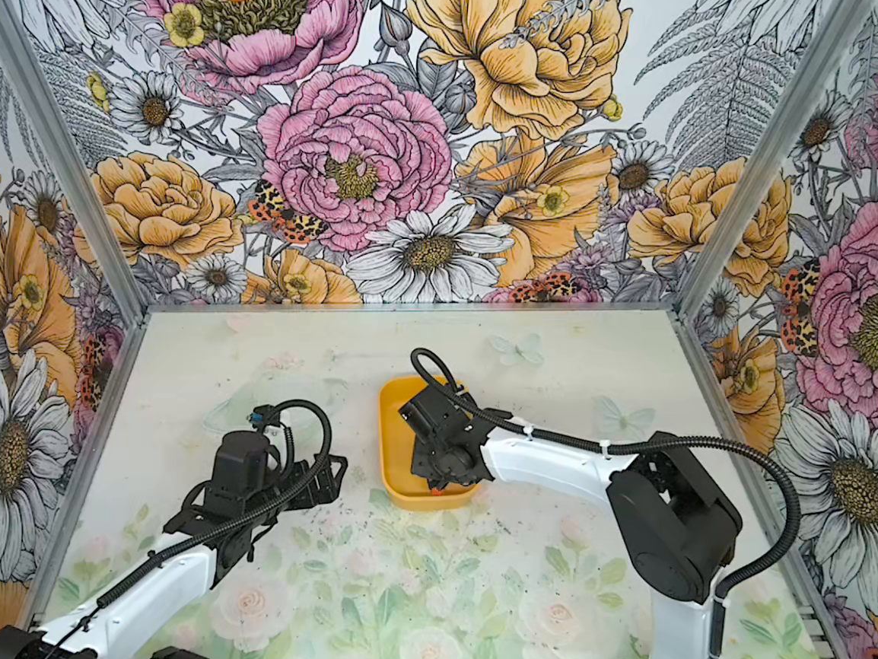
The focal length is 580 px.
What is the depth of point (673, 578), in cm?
51.4
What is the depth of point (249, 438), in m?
0.705
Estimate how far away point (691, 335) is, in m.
1.260
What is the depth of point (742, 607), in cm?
84.9
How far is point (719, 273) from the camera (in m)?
1.165
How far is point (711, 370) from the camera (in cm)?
119.5
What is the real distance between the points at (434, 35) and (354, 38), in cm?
12.0
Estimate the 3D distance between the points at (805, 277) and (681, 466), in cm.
61.8
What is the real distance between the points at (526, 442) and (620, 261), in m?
0.722
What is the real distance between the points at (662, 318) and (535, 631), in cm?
73.5
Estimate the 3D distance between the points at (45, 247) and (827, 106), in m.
1.256
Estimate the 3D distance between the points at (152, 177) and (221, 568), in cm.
73.0
